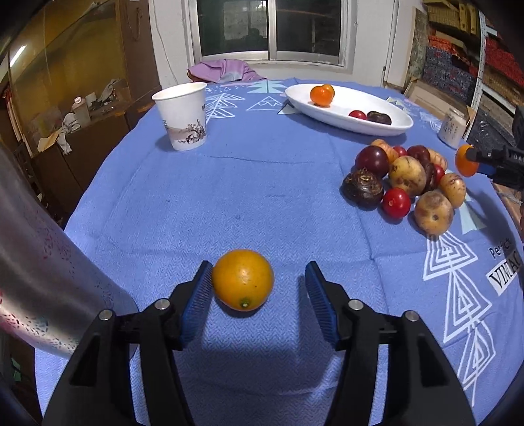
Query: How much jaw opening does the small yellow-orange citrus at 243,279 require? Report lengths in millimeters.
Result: 32 mm
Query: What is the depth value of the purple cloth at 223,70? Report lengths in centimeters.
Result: 88.0 cm
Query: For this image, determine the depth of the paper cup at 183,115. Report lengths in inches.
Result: 8.4 in
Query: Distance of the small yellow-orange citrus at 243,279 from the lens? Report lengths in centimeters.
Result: 9.2 cm
